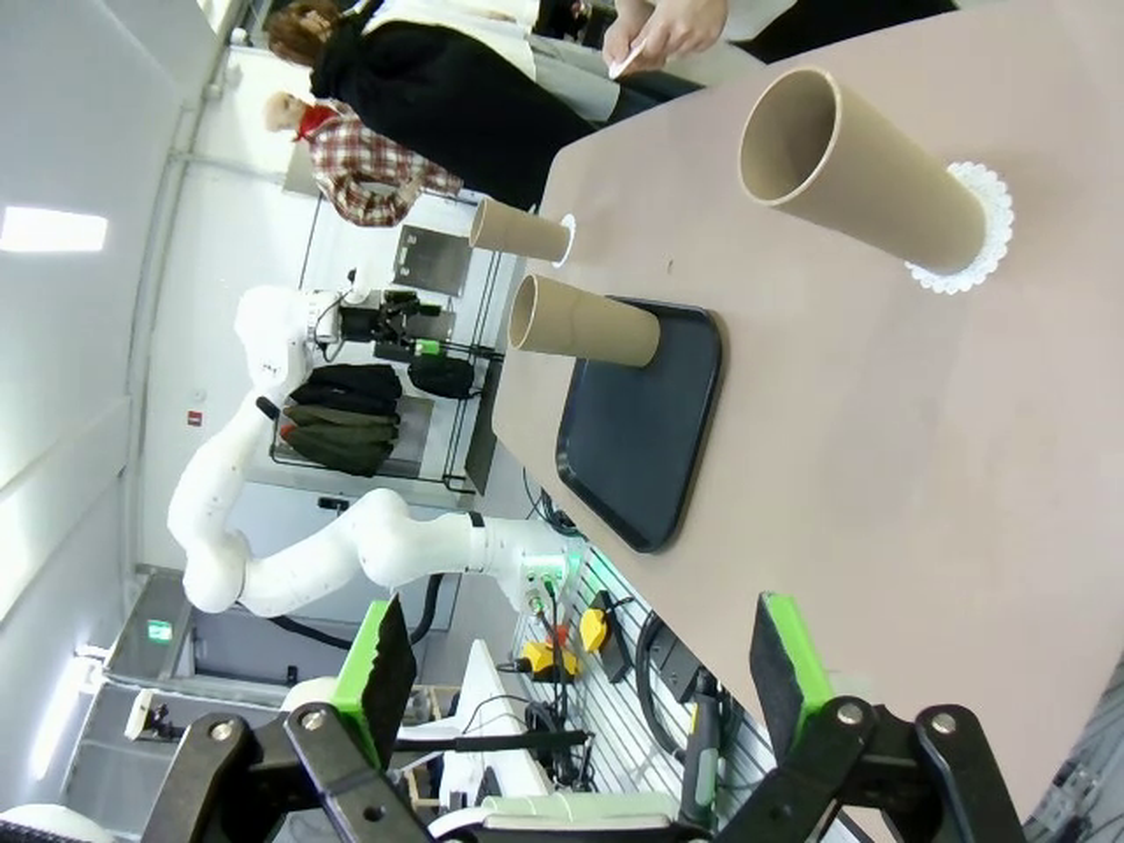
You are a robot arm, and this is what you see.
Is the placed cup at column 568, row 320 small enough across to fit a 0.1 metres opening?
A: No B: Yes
B
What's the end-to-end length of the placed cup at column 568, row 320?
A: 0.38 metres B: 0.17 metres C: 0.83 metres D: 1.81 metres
B
